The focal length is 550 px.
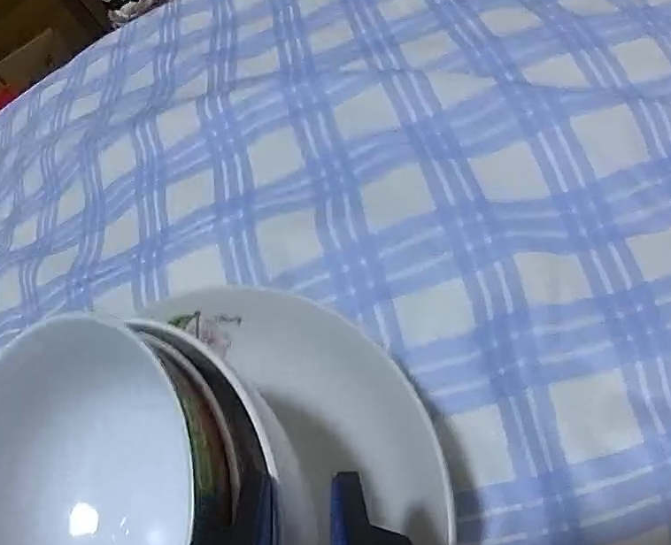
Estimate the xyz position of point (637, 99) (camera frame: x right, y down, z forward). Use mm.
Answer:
(141, -85, 219)

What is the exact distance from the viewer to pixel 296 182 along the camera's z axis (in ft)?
0.845

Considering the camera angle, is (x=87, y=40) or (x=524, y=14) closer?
(x=524, y=14)

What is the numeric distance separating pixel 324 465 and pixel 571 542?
0.086 meters

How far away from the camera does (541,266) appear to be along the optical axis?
19.5 cm

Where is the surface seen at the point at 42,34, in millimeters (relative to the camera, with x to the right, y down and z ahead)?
(-710, -625, 1132)

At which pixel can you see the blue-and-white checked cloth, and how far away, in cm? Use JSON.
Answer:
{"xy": [610, 222], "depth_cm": 19.4}

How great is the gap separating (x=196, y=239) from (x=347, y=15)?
0.621ft

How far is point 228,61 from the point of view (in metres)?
0.352

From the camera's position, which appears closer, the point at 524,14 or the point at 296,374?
the point at 296,374

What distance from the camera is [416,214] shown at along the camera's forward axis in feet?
0.734

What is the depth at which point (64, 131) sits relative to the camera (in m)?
0.392

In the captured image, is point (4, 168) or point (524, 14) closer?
point (524, 14)

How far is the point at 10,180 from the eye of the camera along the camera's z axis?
404mm

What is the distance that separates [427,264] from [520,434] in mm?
75

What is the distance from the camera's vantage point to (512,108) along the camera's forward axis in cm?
23.3

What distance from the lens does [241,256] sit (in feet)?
0.808

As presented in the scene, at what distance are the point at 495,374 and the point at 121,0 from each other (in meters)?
1.359
